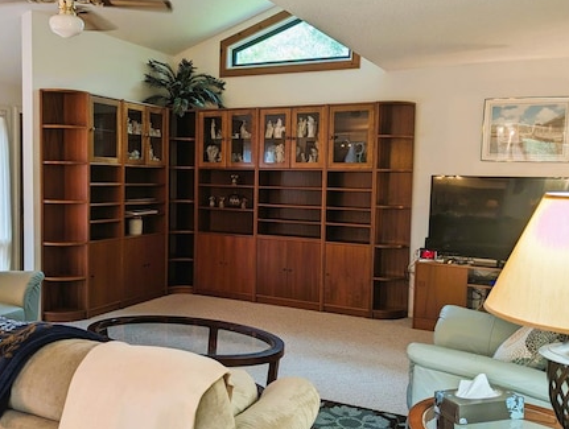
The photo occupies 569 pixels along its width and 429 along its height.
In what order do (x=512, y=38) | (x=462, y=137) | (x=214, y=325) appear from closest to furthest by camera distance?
(x=214, y=325)
(x=512, y=38)
(x=462, y=137)

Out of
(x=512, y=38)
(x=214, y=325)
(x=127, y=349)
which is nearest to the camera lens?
(x=127, y=349)

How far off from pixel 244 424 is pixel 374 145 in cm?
450

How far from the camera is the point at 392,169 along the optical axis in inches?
225

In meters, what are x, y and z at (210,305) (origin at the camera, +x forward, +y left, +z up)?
(6.01, 0.77, -0.94)

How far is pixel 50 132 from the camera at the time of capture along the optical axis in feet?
16.8

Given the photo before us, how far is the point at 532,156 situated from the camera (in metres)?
5.34

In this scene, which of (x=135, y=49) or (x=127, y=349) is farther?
(x=135, y=49)

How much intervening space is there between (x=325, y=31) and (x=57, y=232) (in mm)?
2966

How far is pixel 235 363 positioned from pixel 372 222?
3.14 m

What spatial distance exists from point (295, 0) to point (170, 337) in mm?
2164

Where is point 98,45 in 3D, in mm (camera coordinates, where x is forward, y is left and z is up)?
(5506, 1776, 1612)

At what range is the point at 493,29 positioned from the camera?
4.28 metres

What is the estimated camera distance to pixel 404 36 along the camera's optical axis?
4.46 meters

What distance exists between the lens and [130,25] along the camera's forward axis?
5.56 metres

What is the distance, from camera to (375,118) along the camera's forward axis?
18.6ft

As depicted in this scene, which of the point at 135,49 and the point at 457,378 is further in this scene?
the point at 135,49

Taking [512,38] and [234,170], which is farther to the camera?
[234,170]

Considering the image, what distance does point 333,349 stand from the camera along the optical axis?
4.64 m

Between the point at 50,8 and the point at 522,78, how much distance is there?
4055mm

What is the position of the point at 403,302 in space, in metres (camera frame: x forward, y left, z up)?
(5.92, -1.17, -0.88)

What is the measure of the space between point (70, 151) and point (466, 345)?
3.78m

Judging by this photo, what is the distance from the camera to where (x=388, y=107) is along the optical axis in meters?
5.83
